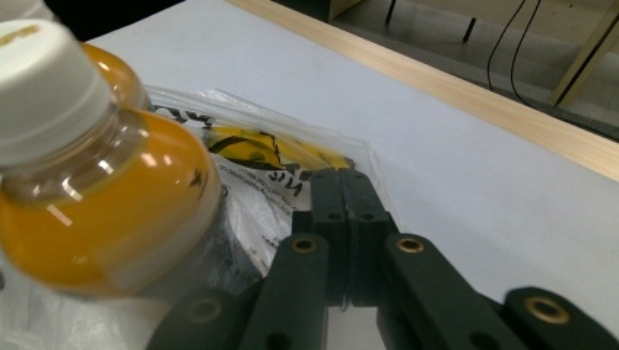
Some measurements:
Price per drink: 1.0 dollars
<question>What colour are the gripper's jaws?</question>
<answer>Black</answer>
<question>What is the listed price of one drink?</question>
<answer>The listed price is 1.0 dollars per drink.</answer>
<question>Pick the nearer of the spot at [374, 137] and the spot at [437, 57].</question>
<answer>the spot at [374, 137]</answer>
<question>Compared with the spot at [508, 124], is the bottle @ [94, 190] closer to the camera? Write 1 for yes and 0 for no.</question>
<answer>1</answer>
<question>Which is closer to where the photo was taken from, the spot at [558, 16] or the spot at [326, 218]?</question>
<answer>the spot at [326, 218]</answer>
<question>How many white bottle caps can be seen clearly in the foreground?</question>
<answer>There is one white cap clearly in the foreground.</answer>
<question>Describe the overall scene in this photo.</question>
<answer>A gripper reaches over a pale tabletop where capped containers of orange liquid stand on the left. Beside them is crinkled clear plastic packaging with yellow and black printing. Beyond the table's wooden edge, the floor, some cables and parts of furniture are visible.</answer>
